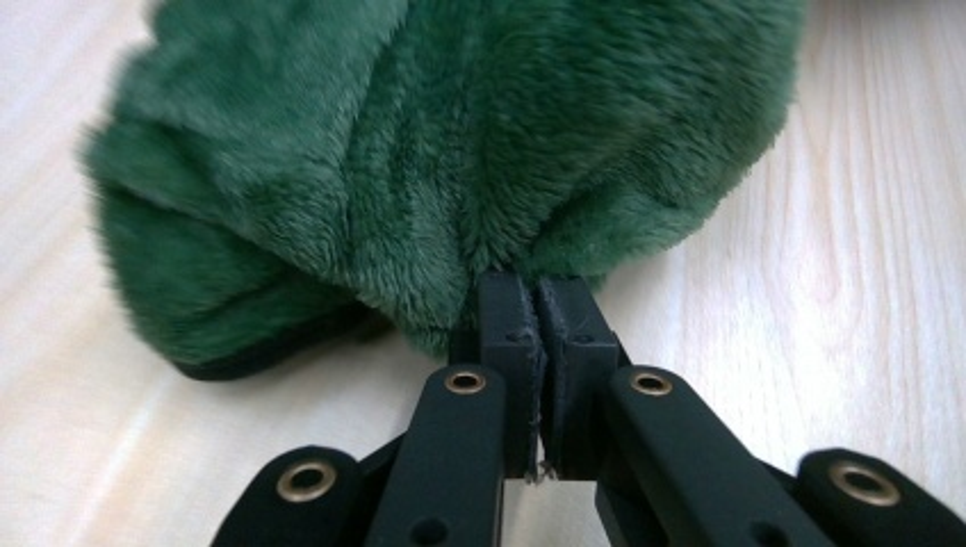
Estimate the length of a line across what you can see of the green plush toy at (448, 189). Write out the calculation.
Actual size ~ 12.8 cm
Edge pixels: (96, 189), (730, 189)
Size in pixels = 730 - 96 = 634 px
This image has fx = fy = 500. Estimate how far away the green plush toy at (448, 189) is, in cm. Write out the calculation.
Depth = focal length * actual size / size in pixels = 500 * 12.8 / 634 = 10.1 cm
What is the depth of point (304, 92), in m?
0.099
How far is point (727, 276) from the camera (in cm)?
13.5
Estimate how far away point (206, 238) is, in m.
0.106
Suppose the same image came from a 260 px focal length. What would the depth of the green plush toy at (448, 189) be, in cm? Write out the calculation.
Depth = focal length * actual size / size in pixels = 260 * 12.8 / 634 = 5.2 cm
